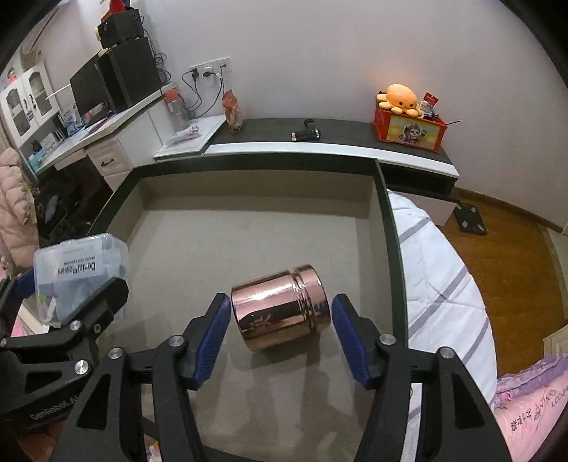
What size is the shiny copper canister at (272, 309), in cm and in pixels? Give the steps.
Physical size ≈ 5.2 cm
Edge pixels: (236, 320), (325, 294)
Size in the image = √((325 − 236)² + (320 − 294)²) = 93 px
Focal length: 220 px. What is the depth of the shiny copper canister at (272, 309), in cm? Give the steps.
Depth = focal length × physical size ÷ size in the image = 220 × 5.2 ÷ 93 = 12.3 cm
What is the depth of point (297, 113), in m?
1.020
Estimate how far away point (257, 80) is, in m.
0.887
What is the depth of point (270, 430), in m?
0.110
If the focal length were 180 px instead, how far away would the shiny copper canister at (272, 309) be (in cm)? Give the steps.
Depth = focal length × physical size ÷ size in the image = 180 × 5.2 ÷ 93 = 10.1 cm
